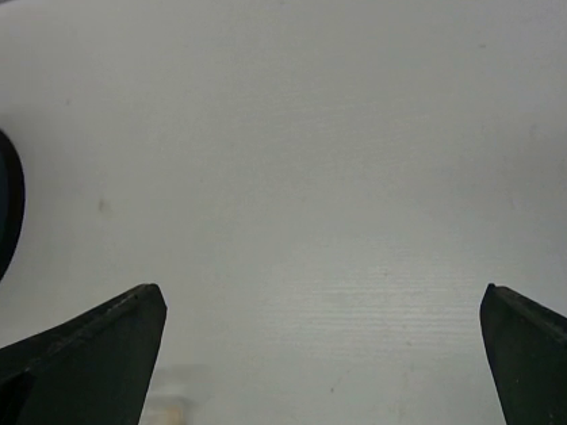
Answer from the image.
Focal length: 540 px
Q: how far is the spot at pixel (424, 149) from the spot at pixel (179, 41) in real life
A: About 10.3 in.
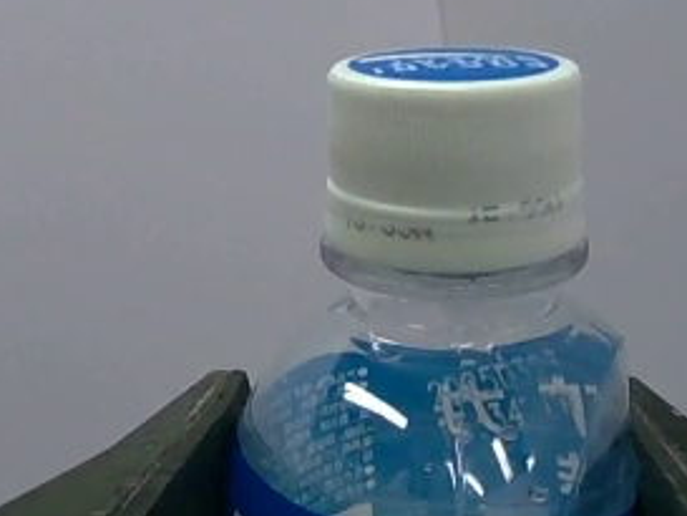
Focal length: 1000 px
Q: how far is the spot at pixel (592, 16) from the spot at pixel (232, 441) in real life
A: About 16.6 in.
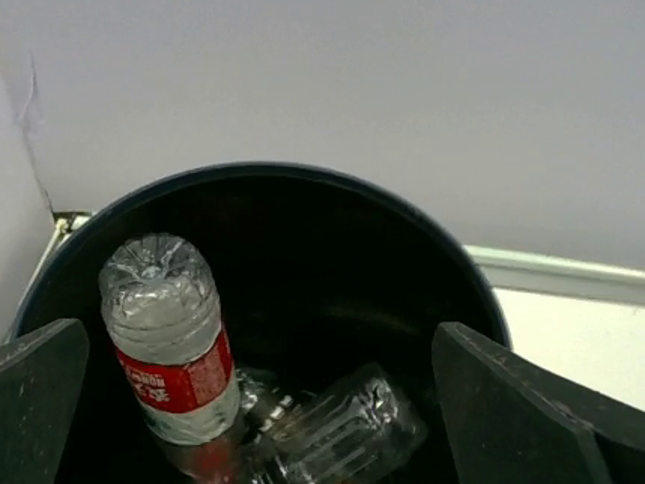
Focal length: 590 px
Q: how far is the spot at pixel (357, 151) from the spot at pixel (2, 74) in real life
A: About 13.7 in.
